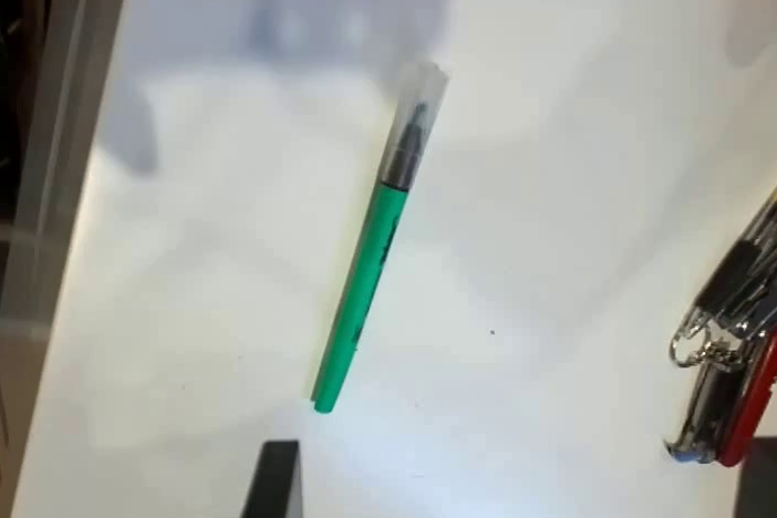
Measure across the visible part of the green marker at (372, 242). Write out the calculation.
True size ≈ 14.5 cm
Opposite edges: (316, 411), (432, 63)
Size in pixels = √((432 − 316)² + (411 − 63)²) = 367 px
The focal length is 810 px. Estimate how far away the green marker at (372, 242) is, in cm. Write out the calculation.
Distance = focal length × true size / size in pixels = 810 × 14.5 / 367 = 32.0 cm
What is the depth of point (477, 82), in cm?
30.8
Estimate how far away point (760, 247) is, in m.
0.403
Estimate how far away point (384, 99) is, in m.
0.295
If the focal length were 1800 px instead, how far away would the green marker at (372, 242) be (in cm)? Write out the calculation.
Distance = focal length × true size / size in pixels = 1800 × 14.5 / 367 = 71.1 cm
